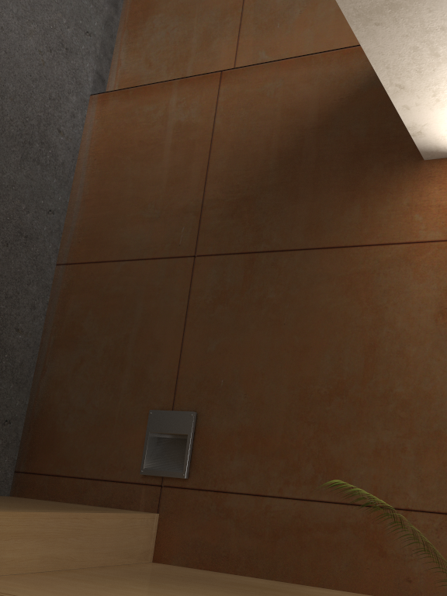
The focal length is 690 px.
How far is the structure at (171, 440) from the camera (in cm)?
280.9
